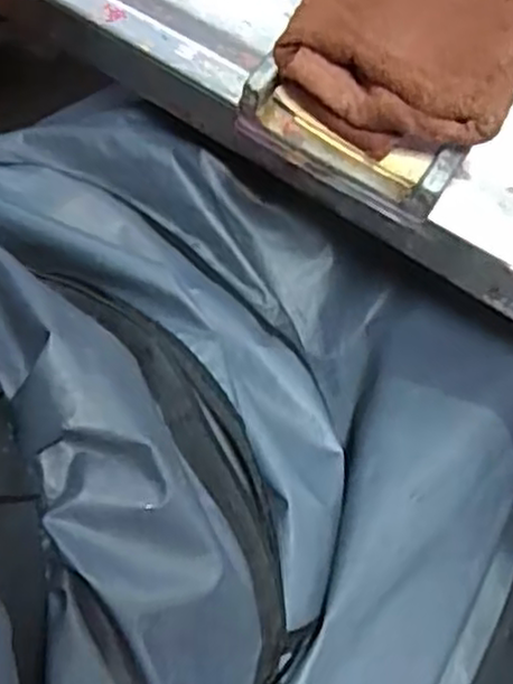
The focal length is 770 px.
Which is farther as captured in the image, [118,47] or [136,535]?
[118,47]

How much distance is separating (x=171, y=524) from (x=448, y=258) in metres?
0.205

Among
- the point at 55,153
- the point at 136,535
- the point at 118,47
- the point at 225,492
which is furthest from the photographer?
the point at 55,153

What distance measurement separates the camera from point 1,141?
1.444 ft

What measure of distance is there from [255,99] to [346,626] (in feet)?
0.756

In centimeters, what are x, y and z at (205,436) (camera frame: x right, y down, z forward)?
(-2.2, 3.6, 32.5)

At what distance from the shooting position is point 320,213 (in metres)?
0.463

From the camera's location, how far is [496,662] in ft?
1.357

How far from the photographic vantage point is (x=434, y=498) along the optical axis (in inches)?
14.72

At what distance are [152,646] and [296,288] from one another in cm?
23.9

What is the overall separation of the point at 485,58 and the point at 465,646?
27.6 cm

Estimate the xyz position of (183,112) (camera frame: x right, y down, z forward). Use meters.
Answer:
(-0.041, -0.130, 0.419)

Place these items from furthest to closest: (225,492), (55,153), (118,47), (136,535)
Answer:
(55,153), (118,47), (225,492), (136,535)

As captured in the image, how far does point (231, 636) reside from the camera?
28.7 cm

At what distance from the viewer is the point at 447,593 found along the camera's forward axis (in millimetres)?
365

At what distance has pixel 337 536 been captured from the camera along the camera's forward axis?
0.360 metres

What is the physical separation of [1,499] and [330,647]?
0.517 feet

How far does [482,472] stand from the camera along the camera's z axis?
0.394 metres

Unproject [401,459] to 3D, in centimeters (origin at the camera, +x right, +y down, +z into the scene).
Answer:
(6.3, 5.0, 37.8)

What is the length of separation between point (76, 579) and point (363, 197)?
0.706 ft

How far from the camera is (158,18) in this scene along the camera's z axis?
1.306ft

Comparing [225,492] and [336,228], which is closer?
[225,492]

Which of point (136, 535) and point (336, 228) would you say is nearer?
point (136, 535)
